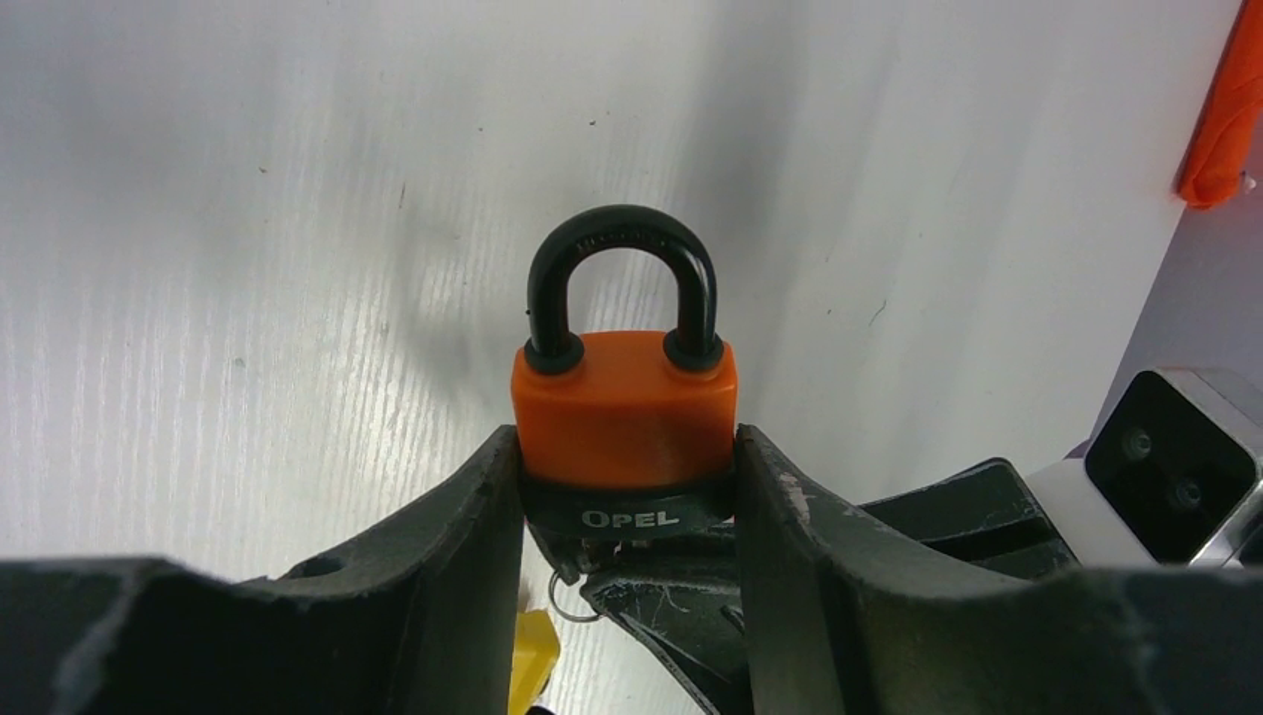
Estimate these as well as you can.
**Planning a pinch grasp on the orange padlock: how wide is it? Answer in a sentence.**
It measures about 1.6 inches.

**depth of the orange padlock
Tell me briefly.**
4.5 inches.

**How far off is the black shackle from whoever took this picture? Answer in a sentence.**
The black shackle sits about 3.9 inches away.

